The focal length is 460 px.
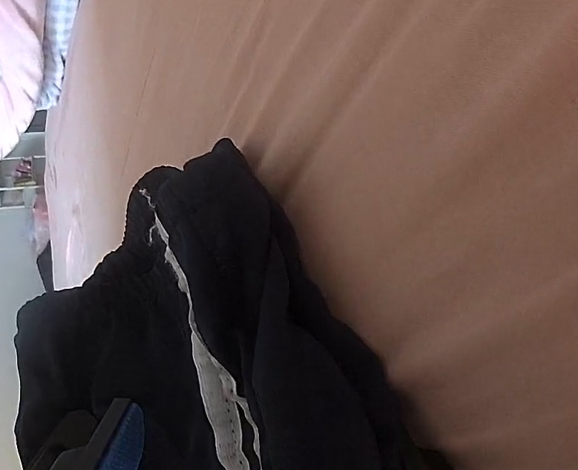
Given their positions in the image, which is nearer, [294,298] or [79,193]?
[294,298]

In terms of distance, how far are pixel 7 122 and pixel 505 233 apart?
94.2cm

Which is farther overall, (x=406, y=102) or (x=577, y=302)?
(x=406, y=102)

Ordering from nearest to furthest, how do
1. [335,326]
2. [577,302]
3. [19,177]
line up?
[577,302]
[335,326]
[19,177]

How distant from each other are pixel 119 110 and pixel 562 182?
0.374 m

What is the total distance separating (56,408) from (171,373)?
0.182ft

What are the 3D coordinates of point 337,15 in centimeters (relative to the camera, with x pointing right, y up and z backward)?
(1.4, 6.1, -11.8)

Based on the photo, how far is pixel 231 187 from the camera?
0.432 feet

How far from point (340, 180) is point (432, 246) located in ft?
0.117

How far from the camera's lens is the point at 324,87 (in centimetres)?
12.5

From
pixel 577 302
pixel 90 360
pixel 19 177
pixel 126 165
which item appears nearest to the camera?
pixel 577 302

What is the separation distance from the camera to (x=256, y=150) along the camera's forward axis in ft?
0.527

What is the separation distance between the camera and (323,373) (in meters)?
0.104

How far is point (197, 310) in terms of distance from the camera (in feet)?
0.377

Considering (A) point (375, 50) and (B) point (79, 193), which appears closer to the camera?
(A) point (375, 50)

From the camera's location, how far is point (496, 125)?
79 millimetres

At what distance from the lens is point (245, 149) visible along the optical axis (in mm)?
168

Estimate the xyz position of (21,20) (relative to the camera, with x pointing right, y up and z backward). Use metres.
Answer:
(-0.431, 0.372, -0.608)

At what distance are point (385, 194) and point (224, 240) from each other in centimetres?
4.4

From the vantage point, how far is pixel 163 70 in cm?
25.7

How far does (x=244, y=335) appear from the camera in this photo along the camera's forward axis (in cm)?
11.4

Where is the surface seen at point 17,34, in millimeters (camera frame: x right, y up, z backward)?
(-455, 362, -638)

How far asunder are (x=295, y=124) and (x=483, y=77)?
6.8 centimetres
